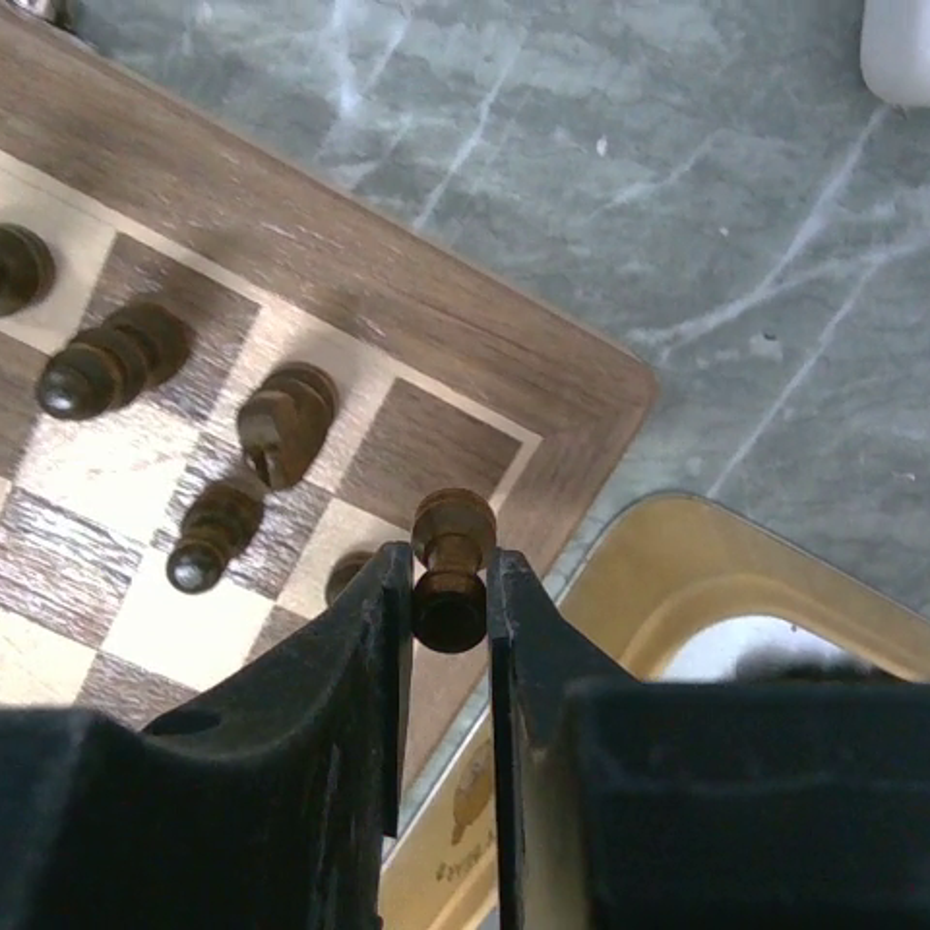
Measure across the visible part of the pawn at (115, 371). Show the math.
True span ~ 1.3 cm
Edge pixels: (91, 330), (131, 399)
Span in pixels = sqrt((131 - 91)**2 + (399 - 330)**2) = 80 px
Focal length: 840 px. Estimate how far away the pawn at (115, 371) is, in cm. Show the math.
Depth = focal length * true span / span in pixels = 840 * 1.3 / 80 = 13.7 cm
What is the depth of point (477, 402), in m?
0.18
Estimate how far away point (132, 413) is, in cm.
17.5
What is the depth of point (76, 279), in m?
0.17
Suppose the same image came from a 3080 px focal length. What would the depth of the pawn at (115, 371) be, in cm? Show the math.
Depth = focal length * true span / span in pixels = 3080 * 1.3 / 80 = 50.0 cm
